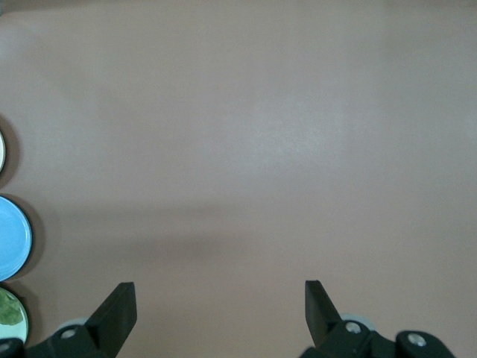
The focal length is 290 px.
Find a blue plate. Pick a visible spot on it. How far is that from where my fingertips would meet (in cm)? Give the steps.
Where the fingertips would meet: at (221, 285), depth ≈ 16.4 cm
Blue plate: at (16, 230), depth ≈ 64.4 cm
Ahead = object depth − fingertip depth = 64.4 − 16.4 = 48.0 cm
Right of the fingertips ≈ -49.5 cm
Down from the fingertips ≈ 5.4 cm
Total distance = √(ahead² + right² + down²) = √(48.0² + (-49.5)² + 5.4²) = 69.2 cm
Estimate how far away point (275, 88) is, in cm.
62.6
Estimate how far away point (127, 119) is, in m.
0.63
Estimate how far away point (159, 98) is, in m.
0.63
